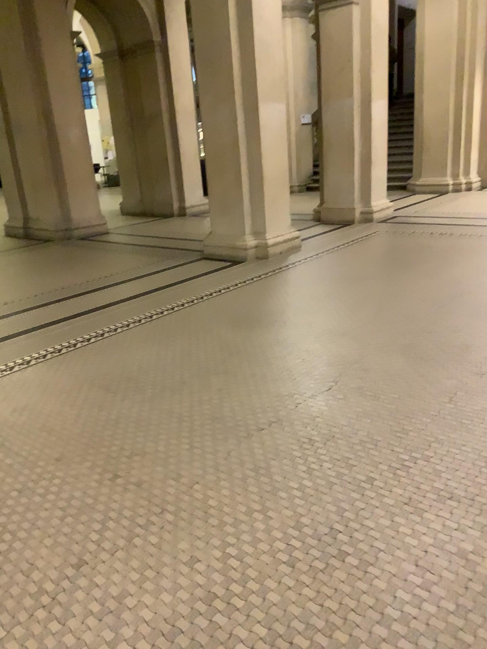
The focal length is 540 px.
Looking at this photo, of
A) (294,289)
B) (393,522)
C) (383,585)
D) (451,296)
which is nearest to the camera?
(383,585)

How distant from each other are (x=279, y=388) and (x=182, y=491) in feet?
3.36

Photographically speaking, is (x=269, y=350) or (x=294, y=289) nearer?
(x=269, y=350)

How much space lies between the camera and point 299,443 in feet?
8.18

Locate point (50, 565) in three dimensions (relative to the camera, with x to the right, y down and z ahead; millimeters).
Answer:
(-663, 859, 1869)

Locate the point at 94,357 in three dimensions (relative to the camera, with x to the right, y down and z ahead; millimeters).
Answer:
(-1030, 278, 3744)

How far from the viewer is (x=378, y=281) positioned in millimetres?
4996

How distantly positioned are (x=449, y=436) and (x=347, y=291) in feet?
8.05

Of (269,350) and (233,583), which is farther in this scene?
(269,350)

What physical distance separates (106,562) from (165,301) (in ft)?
10.6

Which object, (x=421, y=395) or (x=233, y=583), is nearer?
(x=233, y=583)

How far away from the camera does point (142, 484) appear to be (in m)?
2.28

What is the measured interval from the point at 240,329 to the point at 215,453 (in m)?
1.68

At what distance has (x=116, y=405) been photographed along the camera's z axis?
301 centimetres

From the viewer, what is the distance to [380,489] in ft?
6.98

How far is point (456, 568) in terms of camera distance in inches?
68.0

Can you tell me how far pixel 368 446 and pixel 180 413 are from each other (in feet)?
3.30

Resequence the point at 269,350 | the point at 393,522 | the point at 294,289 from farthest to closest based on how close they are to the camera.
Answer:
the point at 294,289, the point at 269,350, the point at 393,522

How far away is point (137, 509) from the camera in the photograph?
6.95 ft

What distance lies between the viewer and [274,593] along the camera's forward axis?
1.68 metres

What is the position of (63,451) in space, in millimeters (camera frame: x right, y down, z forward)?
(-853, 639, 2574)

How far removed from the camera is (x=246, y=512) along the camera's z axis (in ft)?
6.74

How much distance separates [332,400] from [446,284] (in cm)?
240
